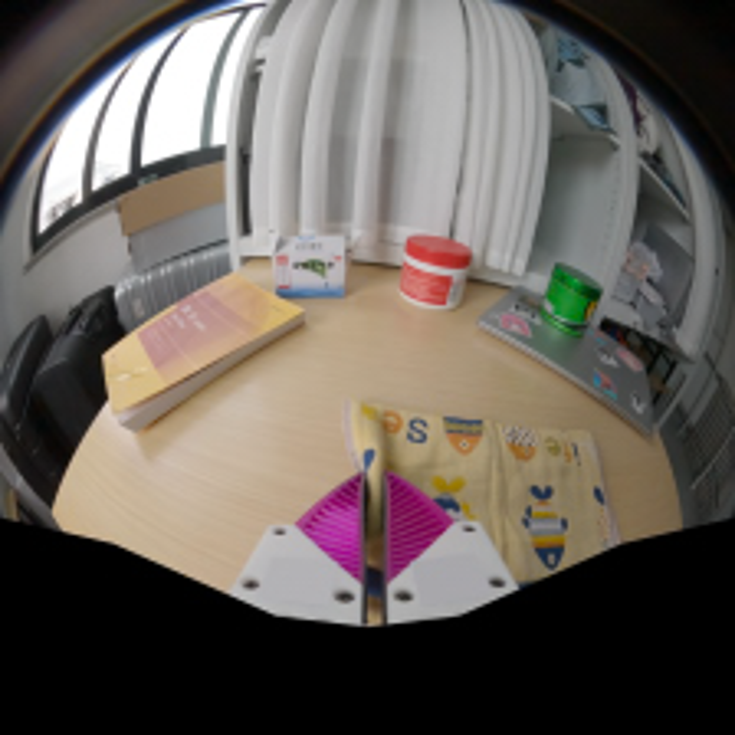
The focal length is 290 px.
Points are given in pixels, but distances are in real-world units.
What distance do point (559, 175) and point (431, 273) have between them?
2.142 ft

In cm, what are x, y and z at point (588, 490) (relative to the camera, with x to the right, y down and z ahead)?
(19.7, 11.0, 17.7)

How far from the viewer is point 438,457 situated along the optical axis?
209 mm

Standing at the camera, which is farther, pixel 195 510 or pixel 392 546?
pixel 195 510

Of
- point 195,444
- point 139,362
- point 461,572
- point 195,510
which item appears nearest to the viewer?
point 461,572

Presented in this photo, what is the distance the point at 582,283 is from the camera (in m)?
0.313

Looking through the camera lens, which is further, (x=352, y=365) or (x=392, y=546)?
(x=352, y=365)

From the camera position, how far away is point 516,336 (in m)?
0.335

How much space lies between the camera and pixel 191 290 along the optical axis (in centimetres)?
63.8

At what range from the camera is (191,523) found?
0.149 m

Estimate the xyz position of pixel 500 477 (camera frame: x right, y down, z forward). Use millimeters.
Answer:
(103, 86, 196)

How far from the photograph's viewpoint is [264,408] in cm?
24.0

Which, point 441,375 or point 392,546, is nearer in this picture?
point 392,546

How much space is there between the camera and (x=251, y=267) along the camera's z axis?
486 mm

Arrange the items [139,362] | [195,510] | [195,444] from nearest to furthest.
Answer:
[195,510] → [195,444] → [139,362]

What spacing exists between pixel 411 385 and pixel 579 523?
0.684ft

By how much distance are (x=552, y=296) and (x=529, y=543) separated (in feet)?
1.158

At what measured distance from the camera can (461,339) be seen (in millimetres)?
345

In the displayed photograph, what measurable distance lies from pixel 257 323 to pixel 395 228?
287mm

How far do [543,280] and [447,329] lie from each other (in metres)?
0.281

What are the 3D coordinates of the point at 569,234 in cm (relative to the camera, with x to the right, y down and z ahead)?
(54.1, -35.5, 56.3)

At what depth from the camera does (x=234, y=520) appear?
0.159 m

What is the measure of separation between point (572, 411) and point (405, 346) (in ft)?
0.695
